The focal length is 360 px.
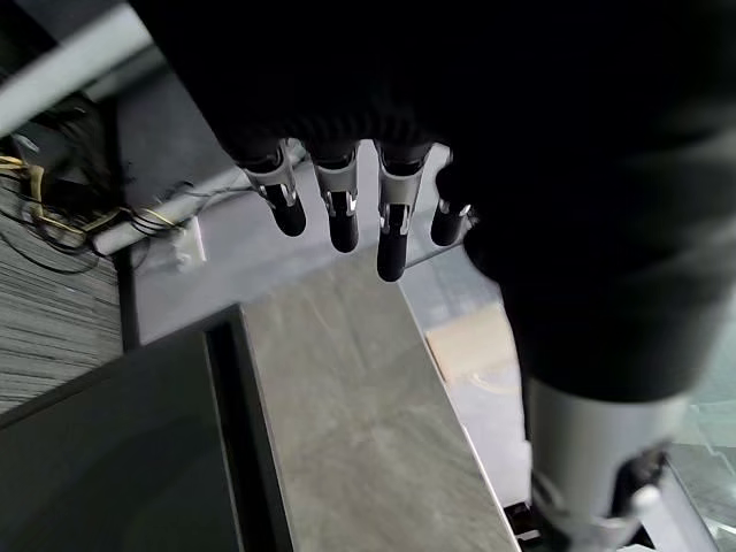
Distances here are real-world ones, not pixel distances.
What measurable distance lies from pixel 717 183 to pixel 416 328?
25.8 centimetres

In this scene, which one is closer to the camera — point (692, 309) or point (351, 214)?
point (692, 309)

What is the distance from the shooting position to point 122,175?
0.963 metres

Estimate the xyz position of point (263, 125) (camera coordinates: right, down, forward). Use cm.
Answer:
(-2.4, -3.7, 7.7)

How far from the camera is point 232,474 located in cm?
29.1

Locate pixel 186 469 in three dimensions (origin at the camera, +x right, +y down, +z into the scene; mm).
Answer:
(-156, 142, 297)

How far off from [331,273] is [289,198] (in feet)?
0.629

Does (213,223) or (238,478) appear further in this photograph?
(213,223)

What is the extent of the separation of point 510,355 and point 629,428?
35.5 cm

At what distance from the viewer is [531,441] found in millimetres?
104

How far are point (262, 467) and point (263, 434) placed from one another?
0.025 m

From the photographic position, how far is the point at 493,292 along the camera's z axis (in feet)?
2.466

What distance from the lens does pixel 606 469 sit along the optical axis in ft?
0.299

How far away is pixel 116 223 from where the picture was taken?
2.973 ft

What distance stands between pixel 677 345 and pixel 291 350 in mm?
283

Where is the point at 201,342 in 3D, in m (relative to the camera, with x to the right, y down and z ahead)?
(-0.160, 0.040, 0.331)

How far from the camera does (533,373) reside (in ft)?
0.280

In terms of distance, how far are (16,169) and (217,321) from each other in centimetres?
81.2

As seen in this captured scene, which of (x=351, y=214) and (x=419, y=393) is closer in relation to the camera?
(x=351, y=214)

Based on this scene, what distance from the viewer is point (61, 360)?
738 mm

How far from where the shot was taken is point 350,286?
1.063ft

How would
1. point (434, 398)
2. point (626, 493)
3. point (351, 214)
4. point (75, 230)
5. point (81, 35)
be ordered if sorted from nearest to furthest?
point (626, 493) < point (351, 214) < point (434, 398) < point (81, 35) < point (75, 230)

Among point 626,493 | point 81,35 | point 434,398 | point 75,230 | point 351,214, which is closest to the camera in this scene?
point 626,493
